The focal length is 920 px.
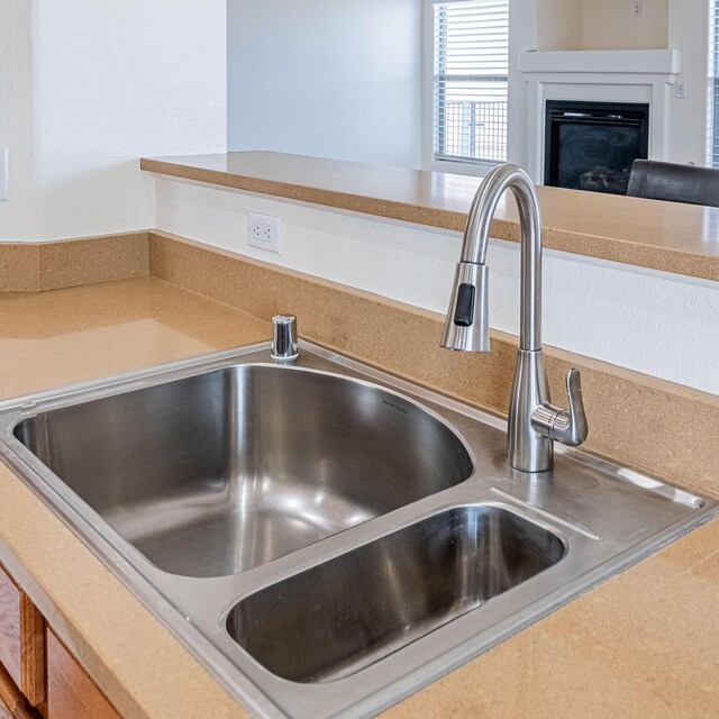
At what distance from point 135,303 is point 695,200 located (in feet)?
4.17

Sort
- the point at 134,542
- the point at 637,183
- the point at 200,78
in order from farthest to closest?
the point at 637,183 > the point at 200,78 > the point at 134,542

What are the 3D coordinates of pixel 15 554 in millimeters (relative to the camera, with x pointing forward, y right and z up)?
(805, -300, -170)

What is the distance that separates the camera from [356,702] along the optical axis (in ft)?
2.00

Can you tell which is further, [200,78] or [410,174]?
[200,78]

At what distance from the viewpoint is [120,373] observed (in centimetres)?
128

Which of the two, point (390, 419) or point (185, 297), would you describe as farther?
point (185, 297)

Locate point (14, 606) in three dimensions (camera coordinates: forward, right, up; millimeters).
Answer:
(834, -312, -223)

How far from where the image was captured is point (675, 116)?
5.19 m

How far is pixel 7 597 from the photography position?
86cm

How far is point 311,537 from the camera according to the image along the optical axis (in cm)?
121

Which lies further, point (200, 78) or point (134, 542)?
point (200, 78)

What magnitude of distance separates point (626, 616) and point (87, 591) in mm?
427

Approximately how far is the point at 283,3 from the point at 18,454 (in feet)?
17.9

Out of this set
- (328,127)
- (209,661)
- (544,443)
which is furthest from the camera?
(328,127)

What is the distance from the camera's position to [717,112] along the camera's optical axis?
5.05 m

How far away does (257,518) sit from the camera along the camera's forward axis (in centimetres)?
125

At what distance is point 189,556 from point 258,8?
5.27 meters

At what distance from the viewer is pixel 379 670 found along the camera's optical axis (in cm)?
64

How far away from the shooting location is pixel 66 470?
47.3 inches

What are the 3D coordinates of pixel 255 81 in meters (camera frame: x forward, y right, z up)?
(5.91, -0.67, 1.78)

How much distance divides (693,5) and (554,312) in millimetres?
4761

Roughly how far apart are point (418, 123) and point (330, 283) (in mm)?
5888
